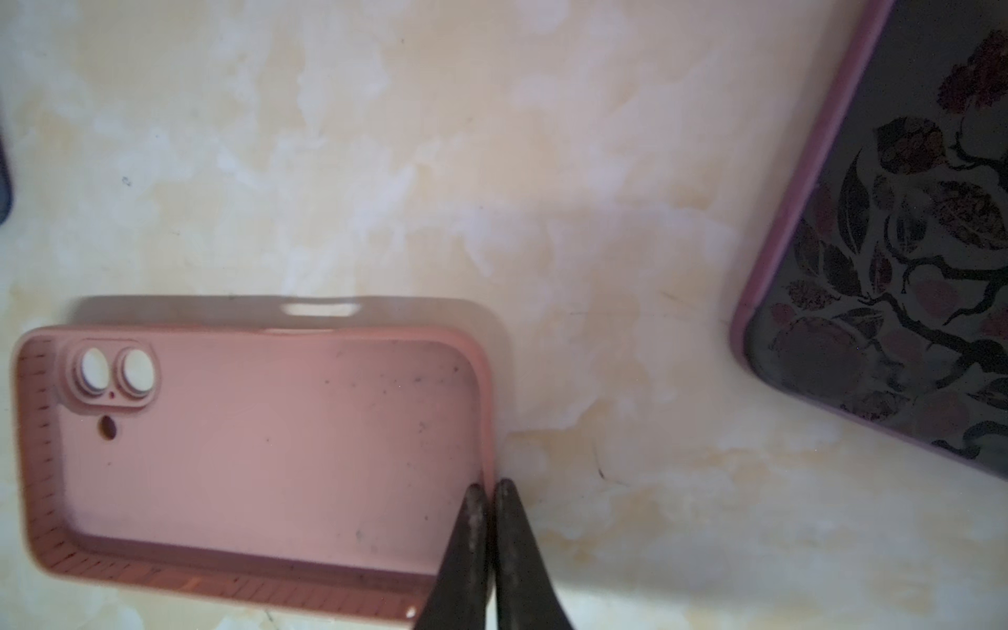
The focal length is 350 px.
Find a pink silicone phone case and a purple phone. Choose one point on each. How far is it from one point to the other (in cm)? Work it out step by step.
Pink silicone phone case: at (274, 484), depth ≈ 10.6 cm
Purple phone: at (869, 324), depth ≈ 7.4 cm
Difference in the image plane ≈ 15.1 cm
Depth difference = 10.6 - 7.4 = 3.2 cm
Straight-line distance = sqrt(difference in the image plane^2 + depth difference^2) = sqrt(15.1^2 + 3.2^2) = 15.4 cm
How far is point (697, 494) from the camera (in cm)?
8.7
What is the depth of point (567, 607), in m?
0.095
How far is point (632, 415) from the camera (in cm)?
8.9
